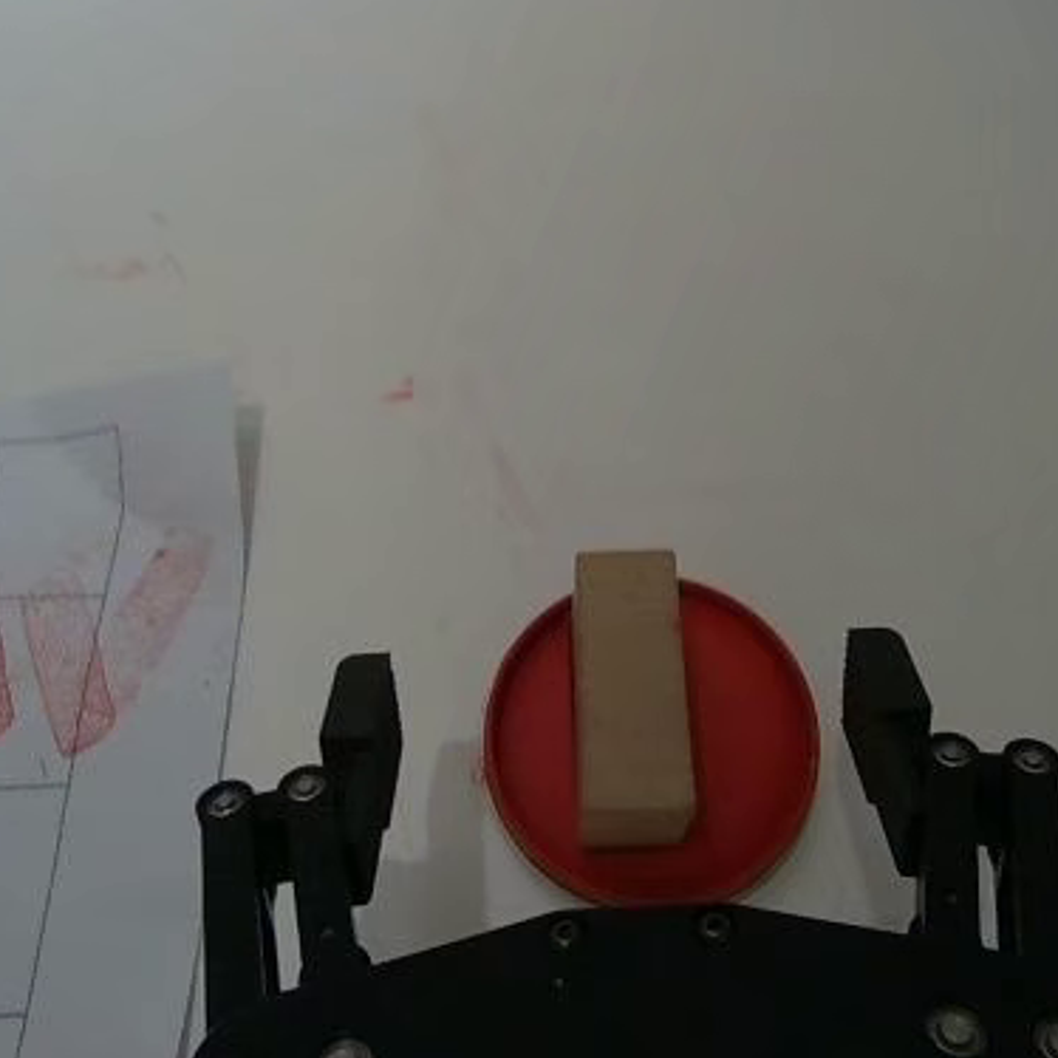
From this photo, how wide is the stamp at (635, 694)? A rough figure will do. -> 2 cm
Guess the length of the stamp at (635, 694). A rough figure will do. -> 6 cm
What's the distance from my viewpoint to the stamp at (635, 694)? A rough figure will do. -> 21 cm
